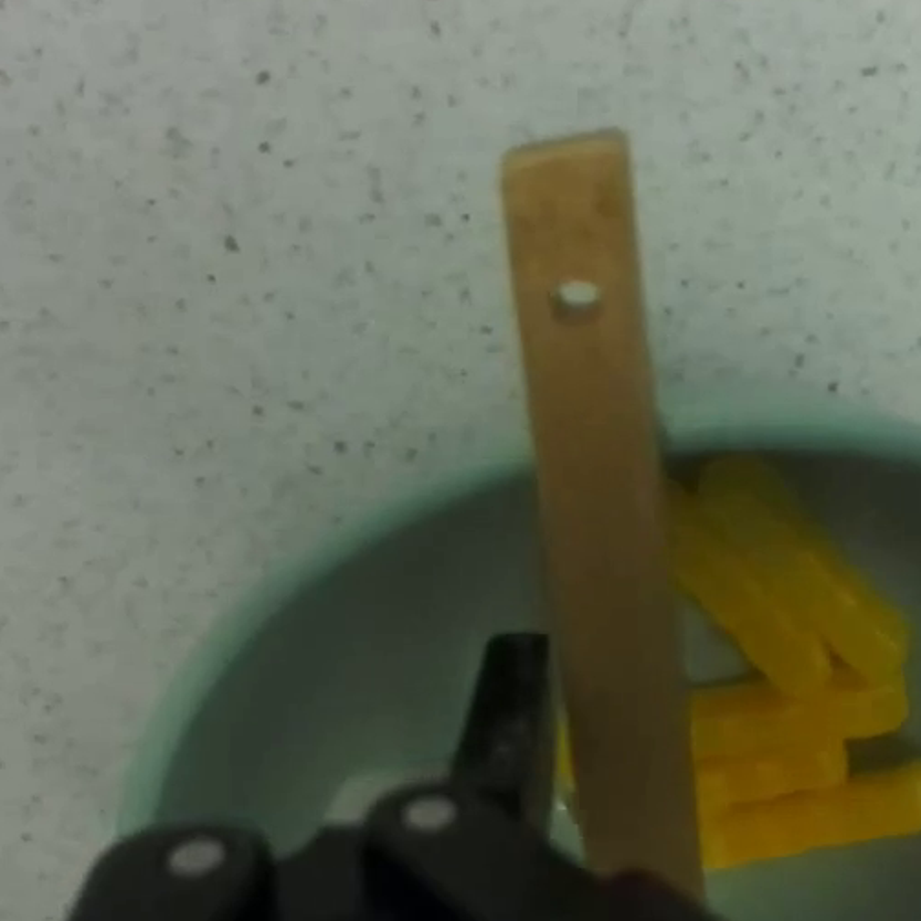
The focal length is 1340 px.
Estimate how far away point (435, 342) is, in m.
0.238
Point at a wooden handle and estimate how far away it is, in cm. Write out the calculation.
Position in the image: (585, 362)
Opposite edges: (541, 526), (663, 513)
Span in the image = sqrt((663 - 541)**2 + (526 - 513)**2) = 123 px
True span ~ 1.3 cm
Distance = focal length * true span / span in the image = 1340 * 1.3 / 123 = 14.2 cm
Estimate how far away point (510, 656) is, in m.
0.147
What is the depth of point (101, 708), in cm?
27.5
